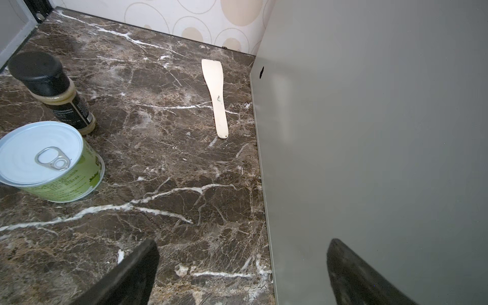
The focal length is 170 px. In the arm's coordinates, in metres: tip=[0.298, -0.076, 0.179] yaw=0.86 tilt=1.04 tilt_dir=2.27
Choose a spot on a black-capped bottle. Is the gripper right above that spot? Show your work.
Black-capped bottle: pixel (52, 87)
Where the gripper would land: (206, 259)
Offset right in the picture ≈ -0.196 m
Offset up in the picture ≈ 0.154 m
Picture right, in the arm's axes = (cos(yaw), sin(yaw)) = (cos(0.86), sin(0.86)) = (0.652, 0.758)
Picture up, in the arm's axes = (-sin(yaw), cos(yaw)) = (-0.758, 0.652)
Move = offset right × picture right + offset up × picture up = -0.196 × (0.652, 0.758) + 0.154 × (-0.758, 0.652) = (-0.245, -0.048) m
Target = tip + move = (0.298, -0.076) + (-0.245, -0.048) = (0.053, -0.124) m
Distance to move = √((-0.245)² + (-0.048)²) = 0.250 m
Lined up (within 0.02 m)? 0.250 ≥ 0.02, so no
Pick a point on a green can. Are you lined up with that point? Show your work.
Green can: pixel (66, 179)
Where the gripper would land: (206, 259)
Offset right in the picture ≈ -0.166 m
Offset up in the picture ≈ 0.071 m
Picture right, in the arm's axes = (cos(yaw), sin(yaw)) = (cos(0.86), sin(0.86)) = (0.652, 0.758)
Picture up, in the arm's axes = (-sin(yaw), cos(yaw)) = (-0.758, 0.652)
Move = offset right × picture right + offset up × picture up = -0.166 × (0.652, 0.758) + 0.071 × (-0.758, 0.652) = (-0.162, -0.080) m
Target = tip + move = (0.298, -0.076) + (-0.162, -0.080) = (0.136, -0.156) m
Distance to move = √((-0.162)² + (-0.080)²) = 0.181 m
Lined up (within 0.02 m)? 0.181 ≥ 0.02, so no
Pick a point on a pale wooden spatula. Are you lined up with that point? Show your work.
Pale wooden spatula: pixel (215, 97)
Where the gripper would land: (206, 259)
Offset right in the picture ≈ -0.010 m, after correcting for the viewing angle (in raw pixels, the point is right of the landing spot)
Offset up in the picture ≈ 0.287 m
Picture right, in the arm's axes = (cos(yaw), sin(yaw)) = (cos(0.86), sin(0.86)) = (0.652, 0.758)
Picture up, in the arm's axes = (-sin(yaw), cos(yaw)) = (-0.758, 0.652)
Move = offset right × picture right + offset up × picture up = -0.010 × (0.652, 0.758) + 0.287 × (-0.758, 0.652) = (-0.224, 0.180) m
Target = tip + move = (0.298, -0.076) + (-0.224, 0.180) = (0.074, 0.104) m
Distance to move = √((-0.224)² + 0.180²) = 0.287 m
Lined up (within 0.02 m)? 0.287 ≥ 0.02, so no
